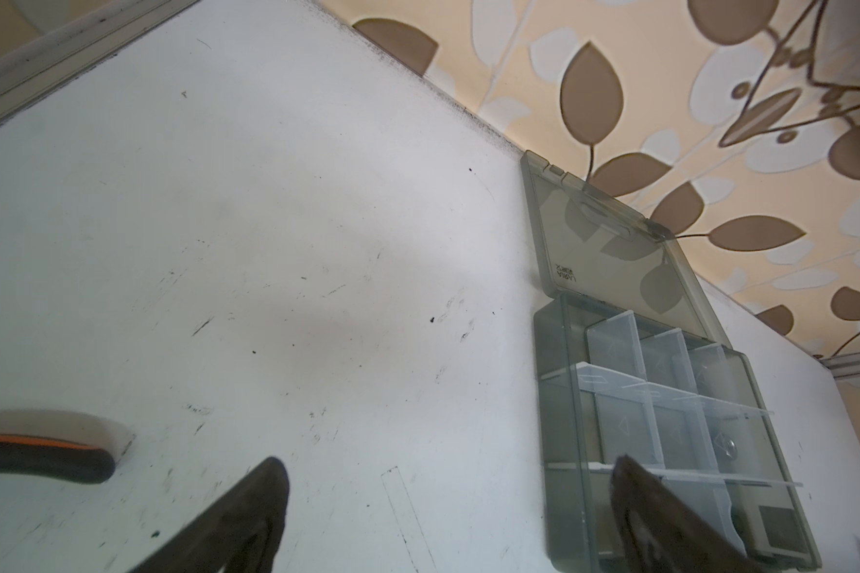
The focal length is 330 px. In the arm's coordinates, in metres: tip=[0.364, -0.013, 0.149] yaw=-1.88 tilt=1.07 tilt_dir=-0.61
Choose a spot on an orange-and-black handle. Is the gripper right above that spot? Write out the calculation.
Orange-and-black handle: pixel (77, 468)
Where the gripper would land: (344, 483)
Offset right in the image ≈ -0.119 m
Offset up in the image ≈ 0.004 m
Image right, in the arm's axes = (cos(yaw), sin(yaw)) = (cos(-1.88), sin(-1.88)) = (-0.304, -0.953)
Image up, in the arm's axes = (-sin(yaw), cos(yaw)) = (0.953, -0.304)
Move = offset right × image right + offset up × image up = -0.119 × (-0.304, -0.953) + 0.004 × (0.953, -0.304) = (0.040, 0.112) m
Target = tip + move = (0.364, -0.013) + (0.040, 0.112) = (0.404, 0.099) m
Distance to move = √(0.040² + 0.112²) = 0.119 m
Lined up (within 0.02 m)? 0.119 ≥ 0.02, so no
